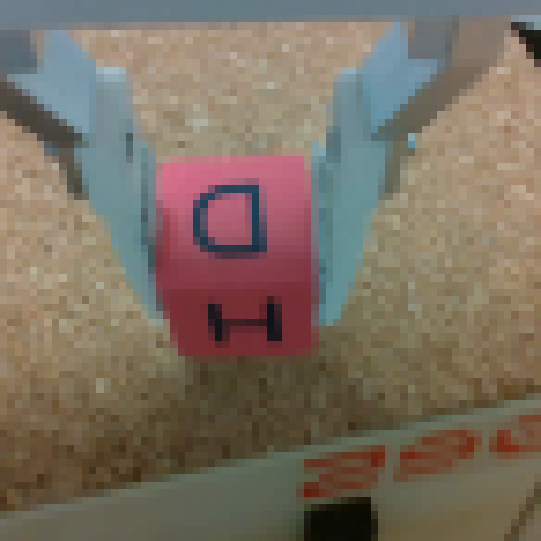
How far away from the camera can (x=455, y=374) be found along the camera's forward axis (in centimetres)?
21.6

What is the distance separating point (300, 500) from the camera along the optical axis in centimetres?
22.9

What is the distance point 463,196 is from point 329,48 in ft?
0.295

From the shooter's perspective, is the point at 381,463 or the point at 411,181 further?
the point at 411,181

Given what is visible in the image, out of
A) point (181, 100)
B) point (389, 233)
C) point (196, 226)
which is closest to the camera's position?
point (196, 226)

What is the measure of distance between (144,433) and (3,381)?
0.043 metres

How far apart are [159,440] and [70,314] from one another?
0.164ft

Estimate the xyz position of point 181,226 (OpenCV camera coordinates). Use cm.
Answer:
(-2.1, -1.1, 18.7)

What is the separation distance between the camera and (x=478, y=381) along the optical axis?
0.703 ft

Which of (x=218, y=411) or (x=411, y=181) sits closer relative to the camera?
(x=218, y=411)

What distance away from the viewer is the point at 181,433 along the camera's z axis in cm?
20.6

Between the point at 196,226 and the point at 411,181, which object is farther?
the point at 411,181

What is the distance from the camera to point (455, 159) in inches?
10.52

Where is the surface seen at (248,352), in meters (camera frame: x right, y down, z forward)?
(-0.006, 0.023, 0.221)

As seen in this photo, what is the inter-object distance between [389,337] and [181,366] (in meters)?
0.060

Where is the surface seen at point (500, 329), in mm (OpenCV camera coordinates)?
(66, 17, 224)

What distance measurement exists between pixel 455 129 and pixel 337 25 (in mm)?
73

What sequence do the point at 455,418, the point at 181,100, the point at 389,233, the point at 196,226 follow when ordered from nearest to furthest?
the point at 196,226
the point at 455,418
the point at 389,233
the point at 181,100

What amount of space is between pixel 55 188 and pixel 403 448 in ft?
0.461

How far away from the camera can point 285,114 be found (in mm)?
283

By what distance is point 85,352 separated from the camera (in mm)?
221

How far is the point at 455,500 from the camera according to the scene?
25.7cm

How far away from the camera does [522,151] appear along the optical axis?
0.883 feet
